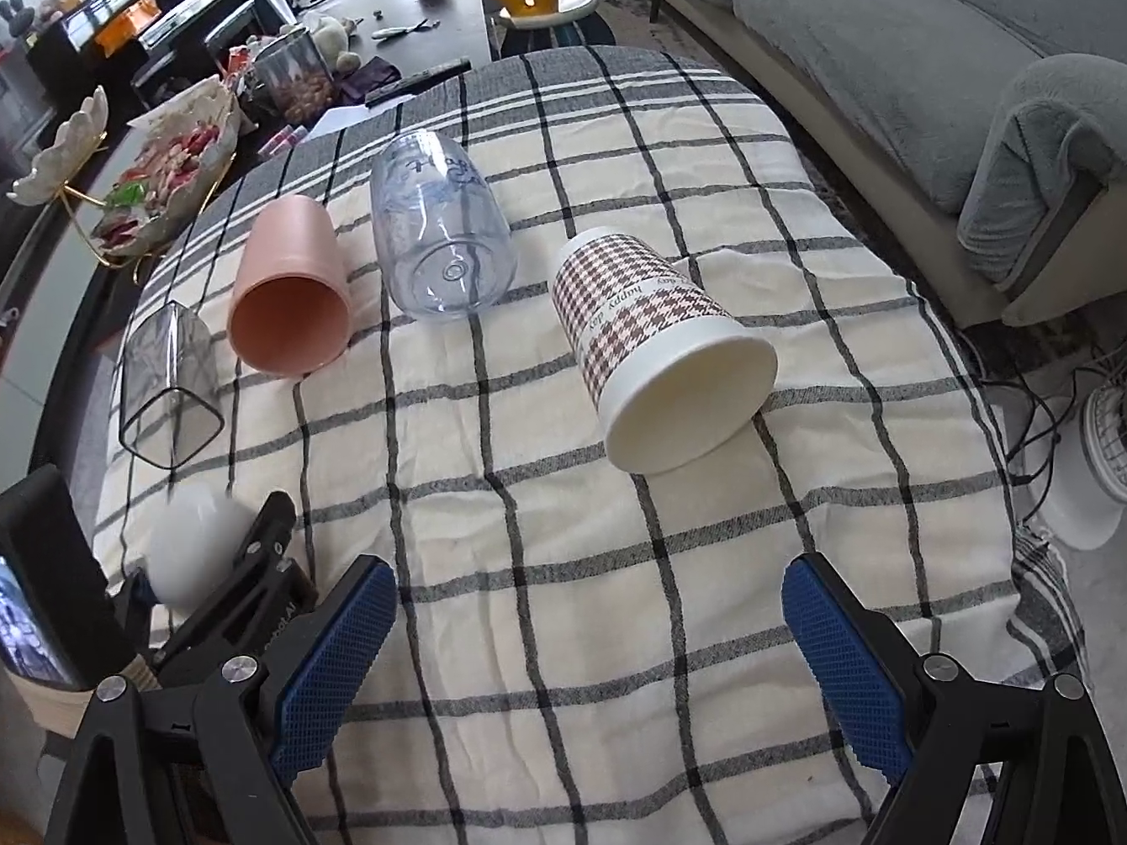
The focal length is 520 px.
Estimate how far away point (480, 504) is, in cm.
22.6
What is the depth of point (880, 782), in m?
0.148
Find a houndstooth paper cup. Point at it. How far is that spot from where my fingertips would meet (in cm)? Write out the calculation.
Where the fingertips would meet: at (592, 561), depth ≈ 12.9 cm
Houndstooth paper cup: at (658, 345), depth ≈ 17.0 cm
Ahead = object depth − fingertip depth = 17.0 − 12.9 = 4.1 cm
Right of the fingertips ≈ 2.2 cm
Down from the fingertips ≈ -6.1 cm
Total distance = √(ahead² + right² + down²) = √(4.1² + 2.2² + (-6.1)²) = 7.7 cm
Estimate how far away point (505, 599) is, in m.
0.207
